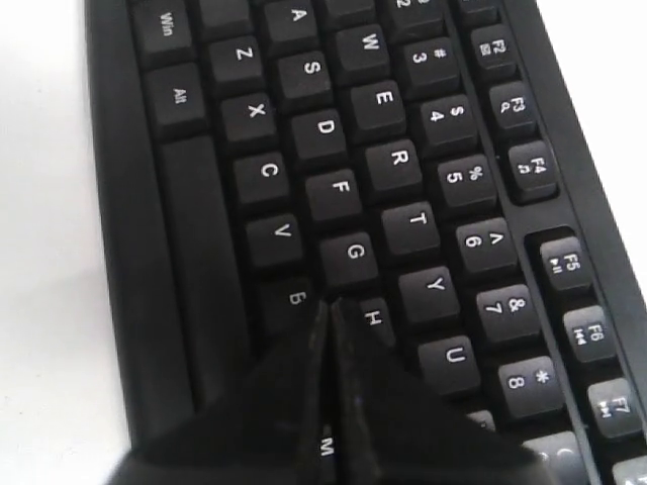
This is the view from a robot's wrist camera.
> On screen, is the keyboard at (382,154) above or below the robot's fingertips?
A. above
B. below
A
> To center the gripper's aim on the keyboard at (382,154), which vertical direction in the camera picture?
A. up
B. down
A
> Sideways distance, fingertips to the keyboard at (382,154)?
Right: 0.6 inches
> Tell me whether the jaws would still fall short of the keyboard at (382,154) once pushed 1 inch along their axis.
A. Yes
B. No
A
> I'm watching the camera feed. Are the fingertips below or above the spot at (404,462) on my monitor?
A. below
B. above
B
